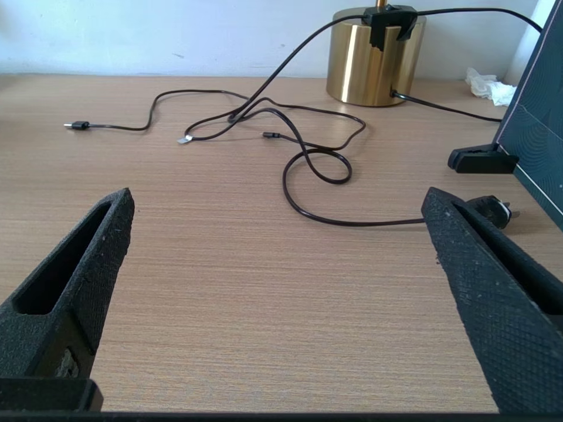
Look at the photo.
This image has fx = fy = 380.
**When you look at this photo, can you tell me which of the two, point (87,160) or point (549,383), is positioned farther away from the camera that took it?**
point (87,160)

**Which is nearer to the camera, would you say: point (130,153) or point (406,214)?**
point (406,214)

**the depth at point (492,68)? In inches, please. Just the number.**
24.3

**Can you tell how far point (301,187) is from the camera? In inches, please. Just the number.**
14.9

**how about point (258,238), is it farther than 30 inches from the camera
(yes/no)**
no

